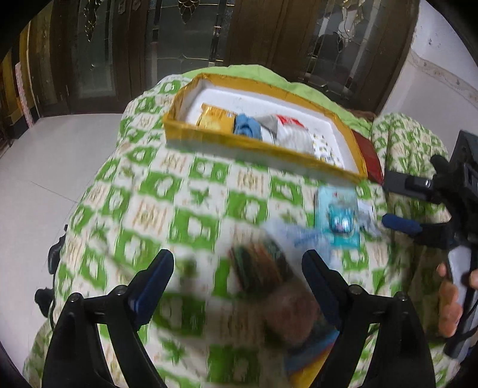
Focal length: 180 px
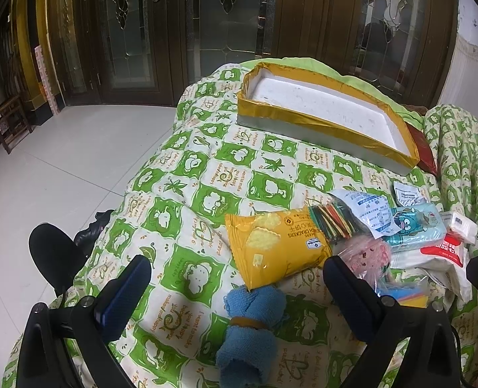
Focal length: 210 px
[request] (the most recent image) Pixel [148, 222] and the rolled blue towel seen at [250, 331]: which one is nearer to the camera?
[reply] The rolled blue towel seen at [250, 331]
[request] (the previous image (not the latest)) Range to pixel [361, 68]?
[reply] 26.1 in
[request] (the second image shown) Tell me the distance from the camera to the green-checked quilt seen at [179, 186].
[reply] 8.2 in
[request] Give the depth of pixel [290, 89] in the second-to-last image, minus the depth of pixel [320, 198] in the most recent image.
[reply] 6.8 in
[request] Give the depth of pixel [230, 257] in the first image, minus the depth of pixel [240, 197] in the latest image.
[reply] -1.6 in
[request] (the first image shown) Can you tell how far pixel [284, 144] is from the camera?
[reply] 8.7 in
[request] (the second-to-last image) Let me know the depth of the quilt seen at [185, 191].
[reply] 7.5 in
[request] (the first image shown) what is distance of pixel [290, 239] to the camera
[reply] 6.2 in
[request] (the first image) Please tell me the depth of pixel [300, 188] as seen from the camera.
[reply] 9.1 in
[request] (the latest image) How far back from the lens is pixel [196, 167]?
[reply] 8.6 in
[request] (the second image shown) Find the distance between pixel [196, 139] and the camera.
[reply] 9.7 in
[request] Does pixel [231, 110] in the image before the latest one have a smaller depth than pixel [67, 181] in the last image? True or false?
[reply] True
